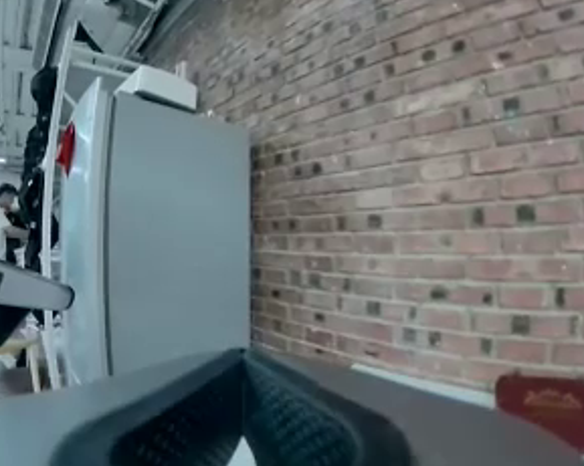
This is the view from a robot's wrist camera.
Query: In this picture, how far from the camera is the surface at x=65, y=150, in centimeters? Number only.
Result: 77.0
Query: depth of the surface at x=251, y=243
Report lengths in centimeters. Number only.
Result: 115.0
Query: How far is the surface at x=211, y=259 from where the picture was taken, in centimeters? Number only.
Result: 93.1
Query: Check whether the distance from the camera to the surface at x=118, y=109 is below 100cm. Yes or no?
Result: yes
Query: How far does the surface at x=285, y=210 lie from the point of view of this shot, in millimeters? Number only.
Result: 1040
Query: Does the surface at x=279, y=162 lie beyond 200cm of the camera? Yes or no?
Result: no
